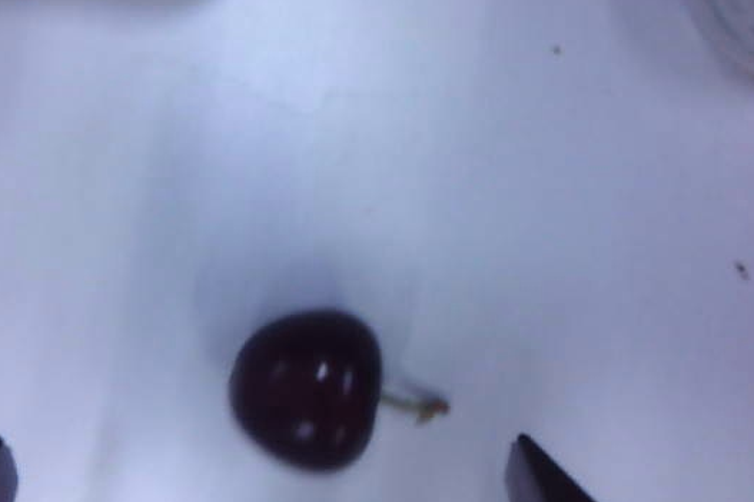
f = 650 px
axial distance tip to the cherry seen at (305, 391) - 1.7 centimeters.
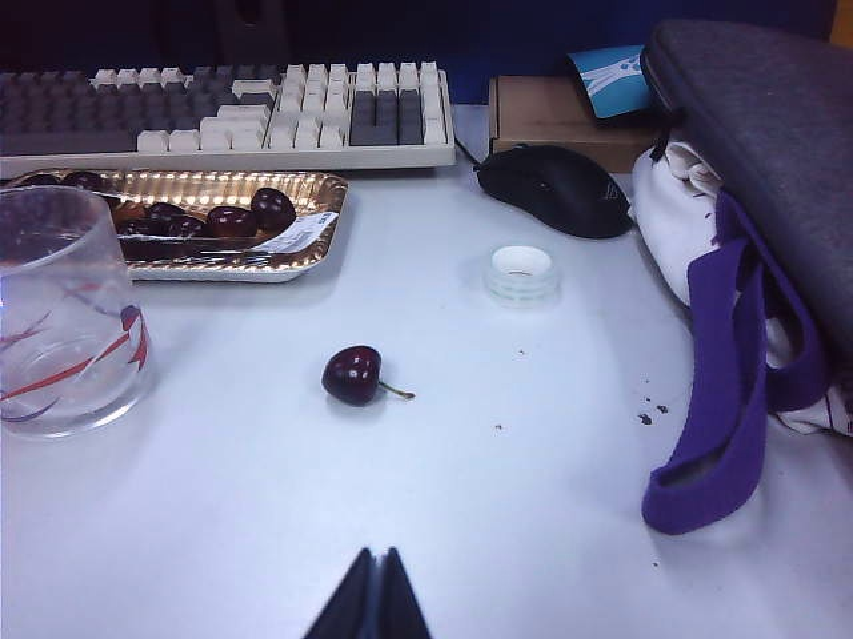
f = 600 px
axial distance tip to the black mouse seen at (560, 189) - 34.8 centimeters.
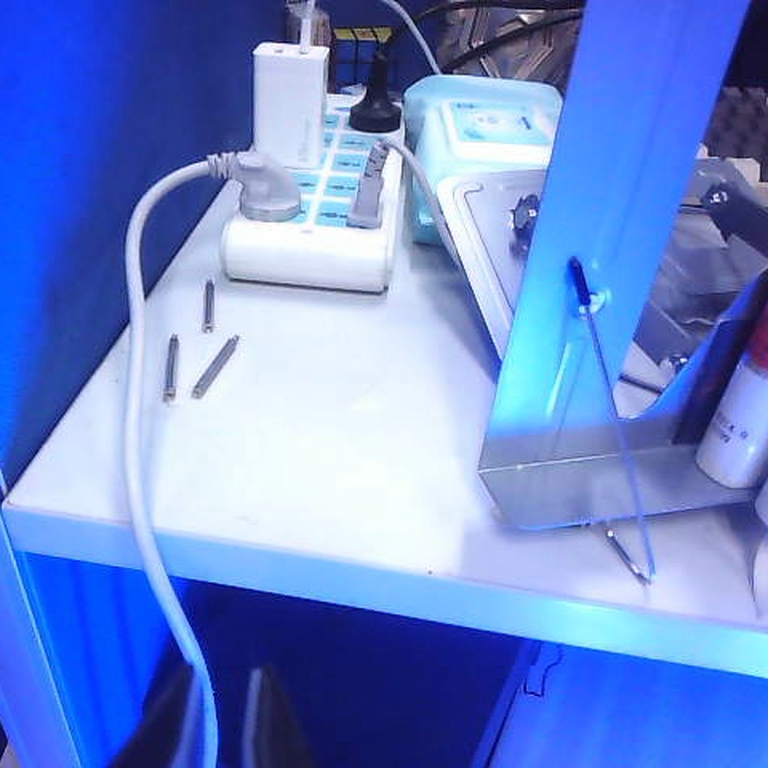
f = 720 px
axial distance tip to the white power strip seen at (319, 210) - 35.6 centimeters.
